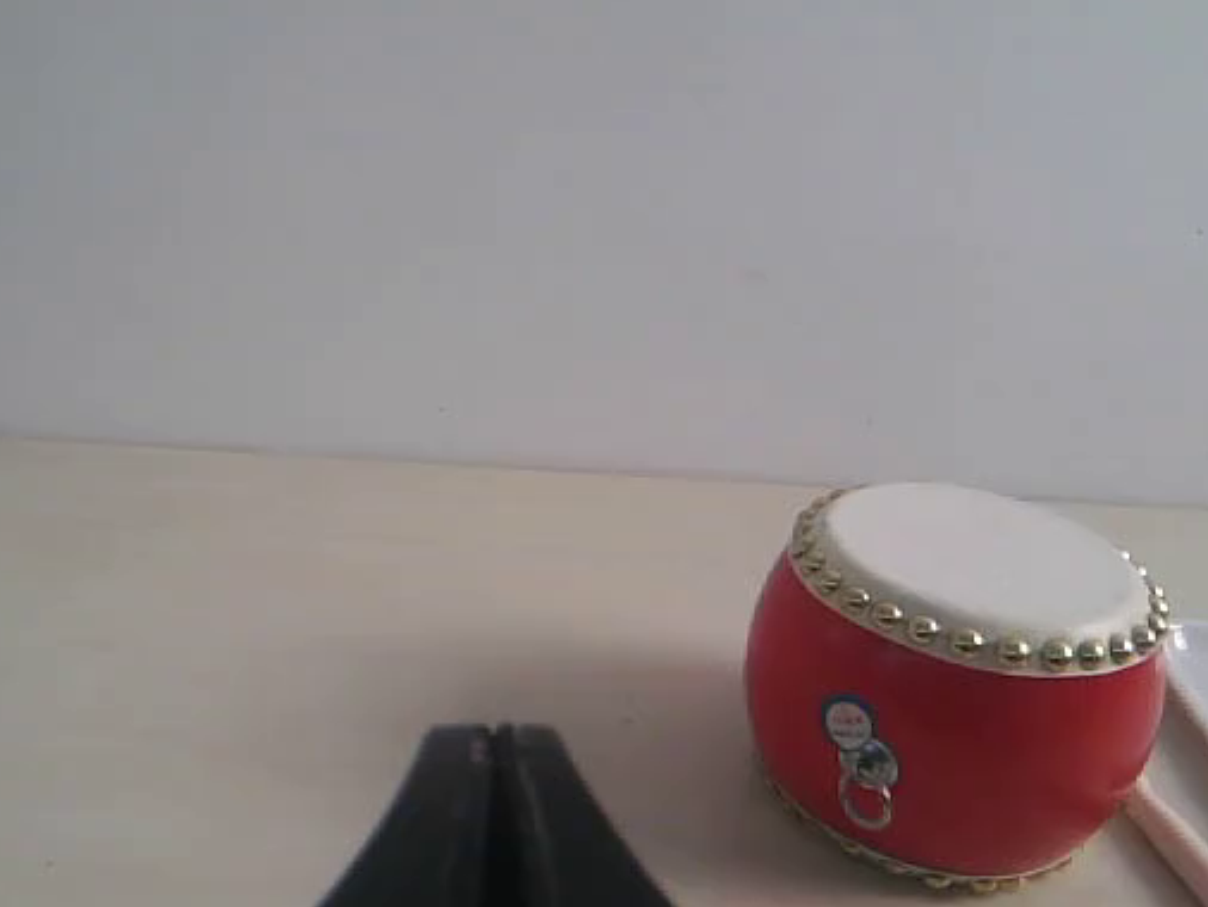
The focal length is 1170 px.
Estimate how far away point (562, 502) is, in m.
0.663
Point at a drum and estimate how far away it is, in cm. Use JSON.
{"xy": [951, 686], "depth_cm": 36.6}
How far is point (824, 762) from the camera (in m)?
0.401
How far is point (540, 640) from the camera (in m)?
0.533
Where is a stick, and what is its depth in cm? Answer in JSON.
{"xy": [1194, 870], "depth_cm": 42.2}
